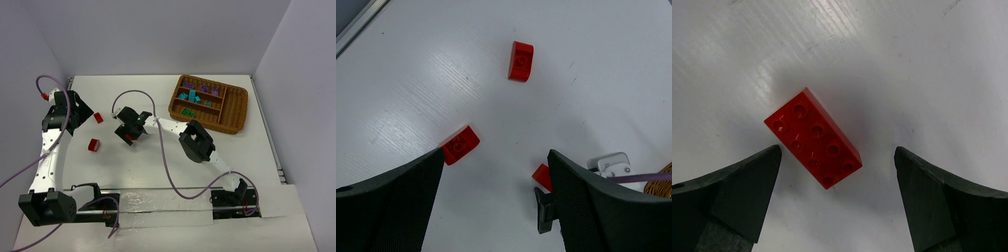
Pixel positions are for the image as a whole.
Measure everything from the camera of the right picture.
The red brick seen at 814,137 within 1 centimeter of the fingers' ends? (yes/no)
No
